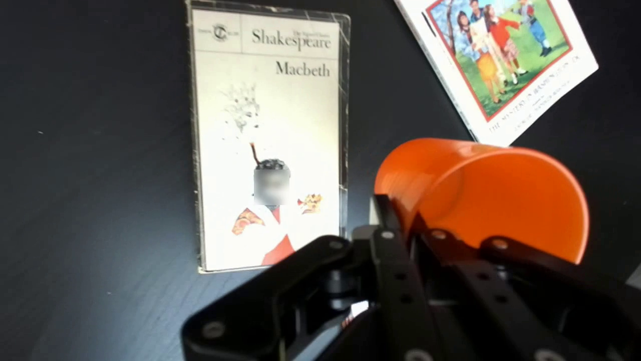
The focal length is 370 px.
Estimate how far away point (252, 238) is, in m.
0.26
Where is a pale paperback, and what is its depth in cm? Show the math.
Location: (271, 136)
Edge pixels: (193, 136), (347, 129)
Size in pixels = √((347 − 193)² + (136 − 129)²) = 154 px
Actual size ≈ 10.7 cm
Distance = focal length × actual size ÷ size in pixels = 370 × 10.7 ÷ 154 = 25.7 cm
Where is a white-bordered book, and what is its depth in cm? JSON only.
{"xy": [514, 62], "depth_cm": 31.6}
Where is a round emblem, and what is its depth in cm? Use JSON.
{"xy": [220, 33], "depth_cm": 23.4}
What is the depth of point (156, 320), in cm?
26.1
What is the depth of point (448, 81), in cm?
30.0
